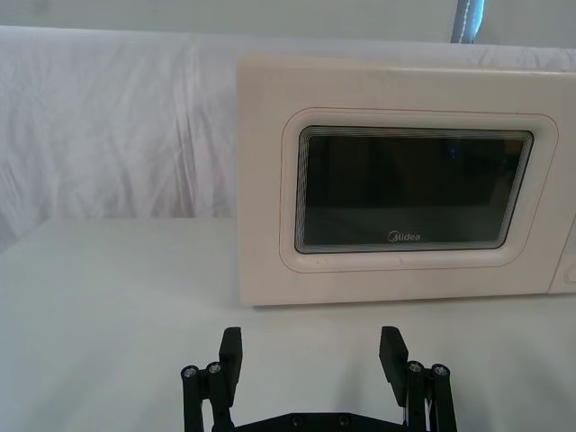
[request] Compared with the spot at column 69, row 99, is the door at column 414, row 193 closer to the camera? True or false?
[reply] true
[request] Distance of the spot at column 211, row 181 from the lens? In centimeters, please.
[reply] 69.1 centimeters
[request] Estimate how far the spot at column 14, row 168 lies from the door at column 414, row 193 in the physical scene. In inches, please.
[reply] 27.3 inches
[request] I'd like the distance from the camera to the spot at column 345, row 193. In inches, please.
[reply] 13.4 inches
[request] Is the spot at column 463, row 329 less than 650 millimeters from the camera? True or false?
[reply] true
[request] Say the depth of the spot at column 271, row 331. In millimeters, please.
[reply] 367 millimeters
